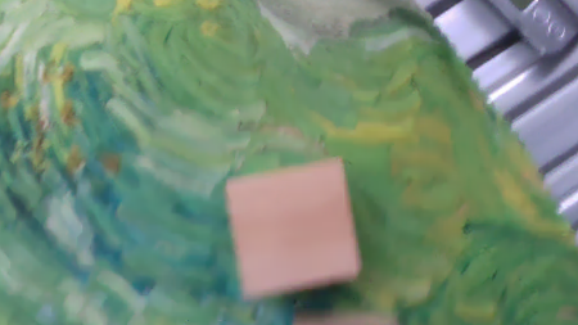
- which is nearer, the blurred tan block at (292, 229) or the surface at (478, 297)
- the blurred tan block at (292, 229)
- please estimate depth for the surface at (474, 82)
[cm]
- 33.2 cm
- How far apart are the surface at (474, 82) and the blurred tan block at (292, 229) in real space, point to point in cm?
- 14.5 cm
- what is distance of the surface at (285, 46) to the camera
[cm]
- 32.0 cm
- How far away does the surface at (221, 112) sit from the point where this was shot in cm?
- 32.5 cm
